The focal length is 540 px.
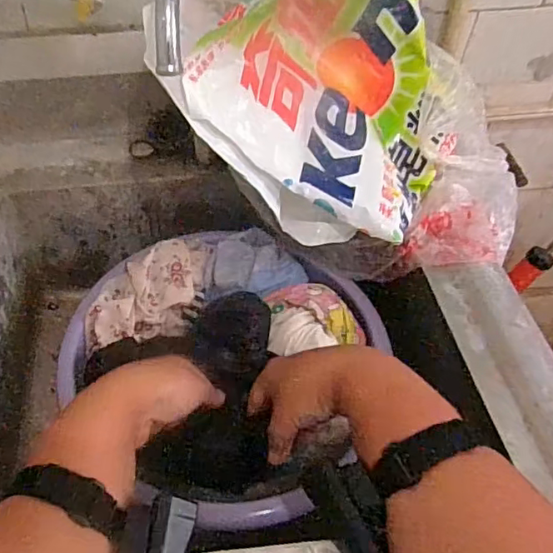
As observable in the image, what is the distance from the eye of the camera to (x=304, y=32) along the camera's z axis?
1.807ft

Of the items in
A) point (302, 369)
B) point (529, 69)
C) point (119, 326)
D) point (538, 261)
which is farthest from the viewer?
point (538, 261)

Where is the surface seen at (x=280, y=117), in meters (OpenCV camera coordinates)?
(0.001, -0.157, 0.537)

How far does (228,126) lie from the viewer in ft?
1.667

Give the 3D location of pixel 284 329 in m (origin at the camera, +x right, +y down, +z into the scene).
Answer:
(0.006, 0.054, 0.565)

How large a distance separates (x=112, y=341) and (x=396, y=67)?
16.17 inches

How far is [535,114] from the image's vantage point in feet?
2.608

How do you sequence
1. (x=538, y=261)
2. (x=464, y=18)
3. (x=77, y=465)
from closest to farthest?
1. (x=77, y=465)
2. (x=464, y=18)
3. (x=538, y=261)

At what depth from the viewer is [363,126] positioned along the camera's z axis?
0.572 m

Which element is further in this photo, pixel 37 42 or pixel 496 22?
pixel 496 22

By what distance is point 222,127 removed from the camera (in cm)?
50.5

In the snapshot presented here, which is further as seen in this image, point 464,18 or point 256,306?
point 464,18

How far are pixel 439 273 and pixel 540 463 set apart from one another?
18.7 cm

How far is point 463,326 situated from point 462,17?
1.225 feet

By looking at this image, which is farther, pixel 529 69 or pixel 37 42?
pixel 529 69

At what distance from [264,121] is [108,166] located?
8.74 inches

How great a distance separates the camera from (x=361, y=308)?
0.604 m

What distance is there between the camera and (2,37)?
1.872ft

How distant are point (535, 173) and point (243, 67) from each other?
0.556 m

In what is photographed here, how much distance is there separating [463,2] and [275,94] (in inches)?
10.63

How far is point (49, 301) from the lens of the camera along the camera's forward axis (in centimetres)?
71.2

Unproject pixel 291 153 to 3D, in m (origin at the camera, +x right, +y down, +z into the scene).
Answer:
(0.012, -0.122, 0.540)

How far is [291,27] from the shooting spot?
0.545 meters
